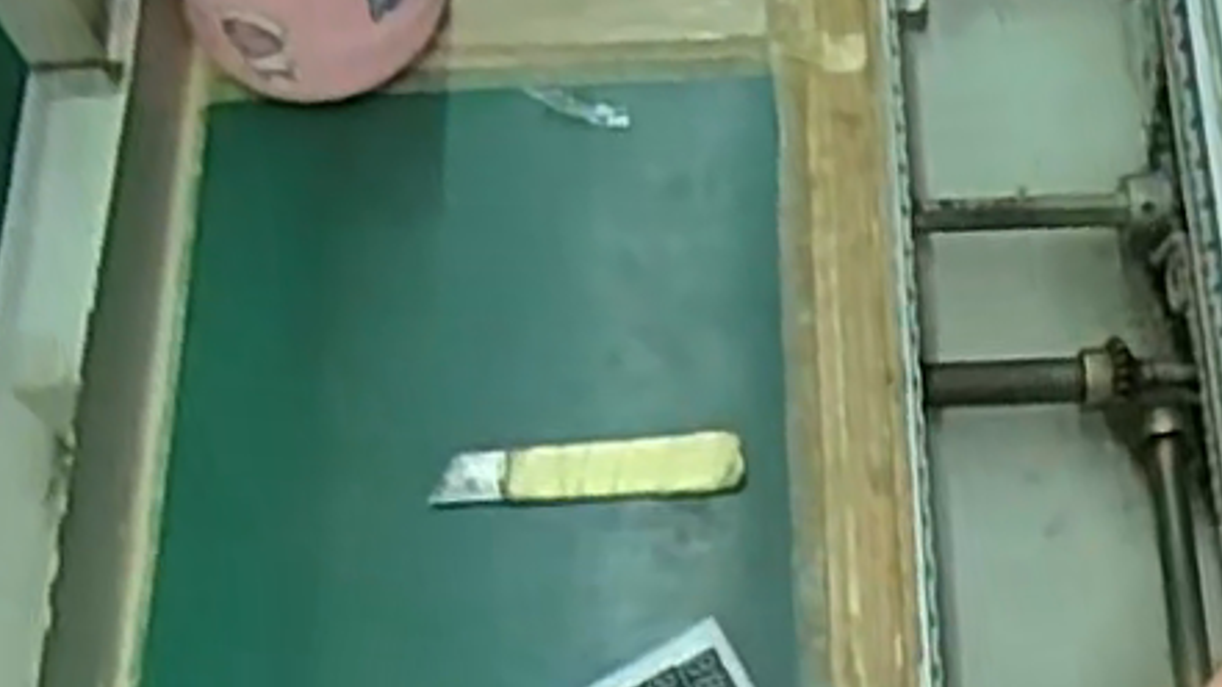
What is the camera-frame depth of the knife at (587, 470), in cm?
59.2
